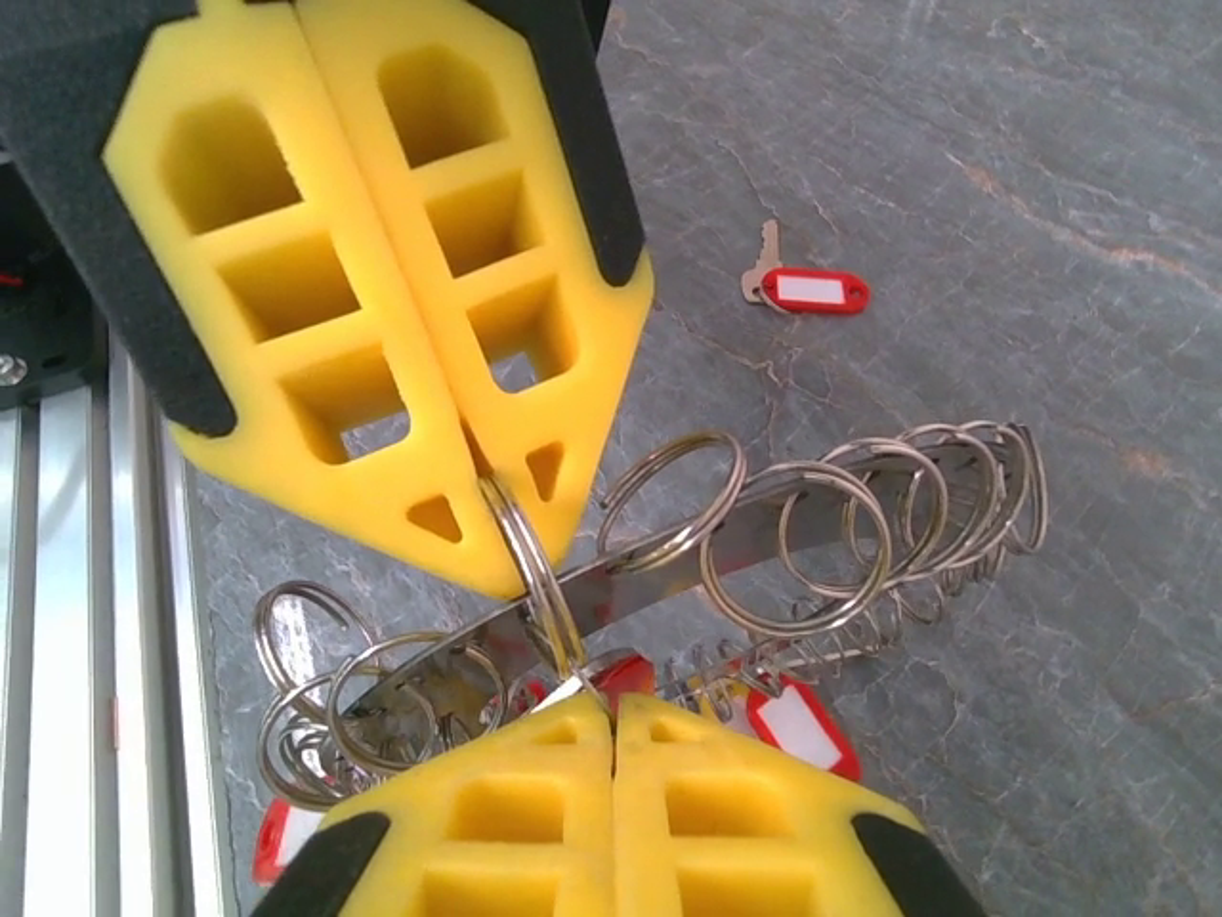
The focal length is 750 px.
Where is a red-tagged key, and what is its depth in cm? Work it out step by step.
Pixel: (799, 291)
Opposite edges: (760, 288), (869, 294)
Apparent span = √((869 - 760)² + (294 - 288)²) = 109 px
Actual span ≈ 4.9 cm
Depth = focal length × actual span / apparent span = 750 × 4.9 / 109 = 33.7 cm
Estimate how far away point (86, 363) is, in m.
0.328
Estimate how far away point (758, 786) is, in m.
0.070
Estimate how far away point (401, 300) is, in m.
0.074
